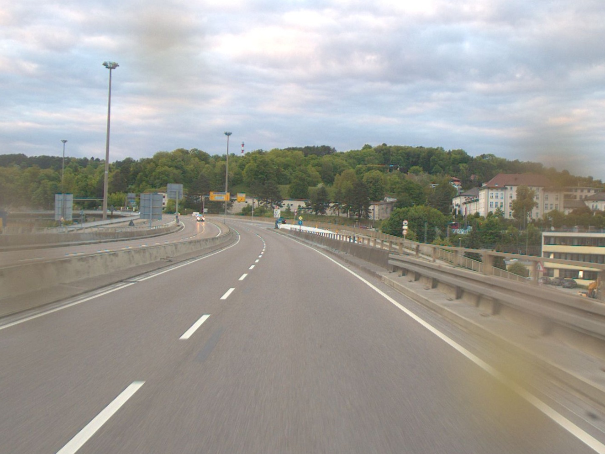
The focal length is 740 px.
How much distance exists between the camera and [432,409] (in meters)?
6.30

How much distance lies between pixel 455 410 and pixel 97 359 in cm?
439

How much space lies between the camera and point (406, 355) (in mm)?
9091

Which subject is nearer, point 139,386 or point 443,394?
point 443,394

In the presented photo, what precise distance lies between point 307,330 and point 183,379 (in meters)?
3.90

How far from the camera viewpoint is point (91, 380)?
7498mm

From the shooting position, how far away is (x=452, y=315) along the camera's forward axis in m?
12.8

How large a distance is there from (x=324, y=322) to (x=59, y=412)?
21.4 feet

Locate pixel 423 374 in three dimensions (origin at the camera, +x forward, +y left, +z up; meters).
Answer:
(7.86, -1.30, -1.50)

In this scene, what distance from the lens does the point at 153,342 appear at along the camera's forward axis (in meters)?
10.00

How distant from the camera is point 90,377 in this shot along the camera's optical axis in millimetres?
7676

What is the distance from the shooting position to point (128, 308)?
567 inches

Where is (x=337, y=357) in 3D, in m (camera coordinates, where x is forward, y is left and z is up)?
(8.87, -0.42, -1.50)

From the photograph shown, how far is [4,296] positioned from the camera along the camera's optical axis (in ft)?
46.9

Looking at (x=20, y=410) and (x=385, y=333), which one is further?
(x=385, y=333)

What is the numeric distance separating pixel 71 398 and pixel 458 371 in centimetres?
403

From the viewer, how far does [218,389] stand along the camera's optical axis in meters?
7.09

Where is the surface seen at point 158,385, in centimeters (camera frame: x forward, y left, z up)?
(726, 141, -148)

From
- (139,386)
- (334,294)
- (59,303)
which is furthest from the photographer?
(334,294)

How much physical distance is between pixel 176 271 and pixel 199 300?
10.9 metres

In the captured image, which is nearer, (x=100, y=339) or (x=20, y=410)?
(x=20, y=410)

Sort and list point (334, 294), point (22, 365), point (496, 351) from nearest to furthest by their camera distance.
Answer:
point (22, 365)
point (496, 351)
point (334, 294)

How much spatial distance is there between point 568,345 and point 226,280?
14.3 metres
